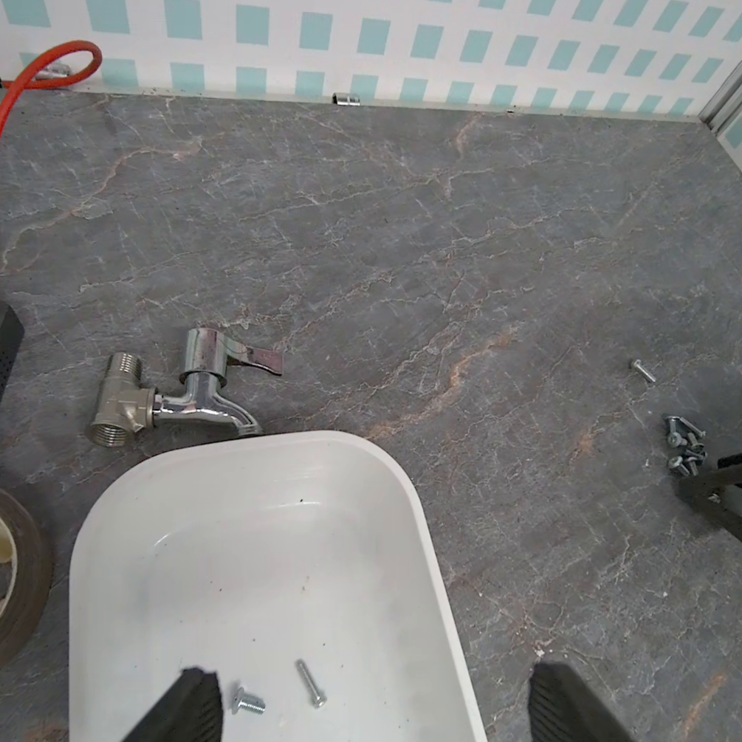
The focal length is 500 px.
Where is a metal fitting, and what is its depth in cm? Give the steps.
Position in the image: (122, 402)
Edge pixels: (114, 447), (139, 359)
Apparent span = sqrt((139 - 114)^2 + (447 - 359)^2) = 91 px
True span ≈ 5.4 cm
Depth = focal length * true span / apparent span = 500 * 5.4 / 91 = 29.7 cm
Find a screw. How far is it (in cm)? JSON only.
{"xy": [246, 700], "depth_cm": 25.3}
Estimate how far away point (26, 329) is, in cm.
31.7
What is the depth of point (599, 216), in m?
0.522
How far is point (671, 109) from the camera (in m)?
0.704
